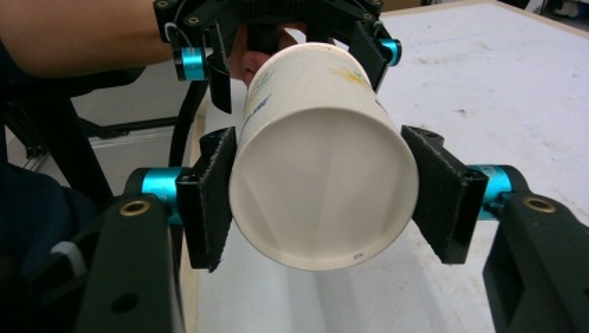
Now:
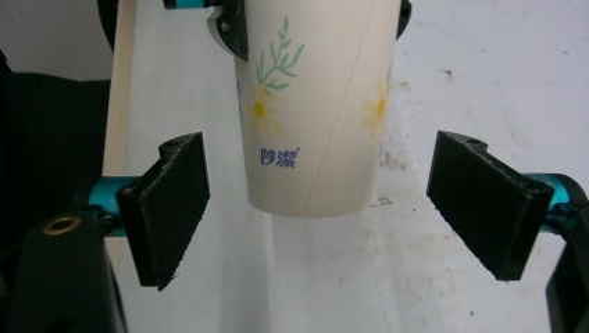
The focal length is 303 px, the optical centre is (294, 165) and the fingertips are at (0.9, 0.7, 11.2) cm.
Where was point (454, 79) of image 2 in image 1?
[469, 114]
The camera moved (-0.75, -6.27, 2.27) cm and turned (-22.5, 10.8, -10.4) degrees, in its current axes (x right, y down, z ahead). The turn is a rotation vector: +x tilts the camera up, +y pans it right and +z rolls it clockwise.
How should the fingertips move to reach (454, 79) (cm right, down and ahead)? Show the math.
Match in image 1: (469, 114)
Lens distortion: small
Without the rotation = (469, 114) rotated by (22.5, -10.8, 10.4) degrees = (434, 19)
Shift in y = 19 - 79 = -60 px
Pixels from centre = 19 - 165 = -146 px
Depth = (focal length * move down - pixels from centre * move ahead) / shift = (303 * (-6.27) - (-146) * 2.27) / (-60) = (-1899.81 - (-331.42)) / (-60) = -1568.39 / (-60) = 26.1 cm
Right of the camera: about 13.9 cm
Down from the camera: about -7.5 cm
Offset = (right, down, depth) - fingertips = (13.9, -7.5, 26.1) - (0.9, 0.7, 11.2) = (13.0, -8.2, 14.9) cm
Between the fingers? no
